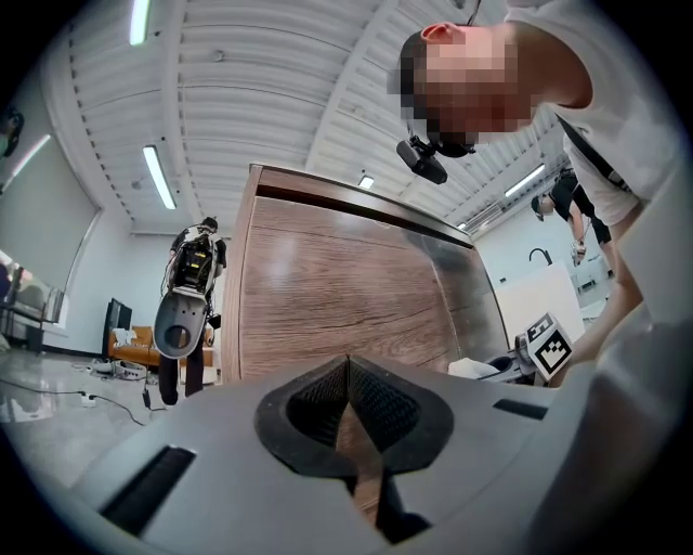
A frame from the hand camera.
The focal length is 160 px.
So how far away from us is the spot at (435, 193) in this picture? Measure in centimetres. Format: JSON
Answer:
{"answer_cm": 314.1}
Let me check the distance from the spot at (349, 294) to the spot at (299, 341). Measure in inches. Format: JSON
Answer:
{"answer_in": 3.7}
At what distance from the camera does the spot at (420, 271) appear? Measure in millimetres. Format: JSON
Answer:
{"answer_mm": 325}
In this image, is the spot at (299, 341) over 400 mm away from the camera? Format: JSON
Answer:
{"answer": false}
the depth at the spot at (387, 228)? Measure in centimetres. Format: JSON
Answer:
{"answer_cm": 32.9}
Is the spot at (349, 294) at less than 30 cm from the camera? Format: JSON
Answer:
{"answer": true}
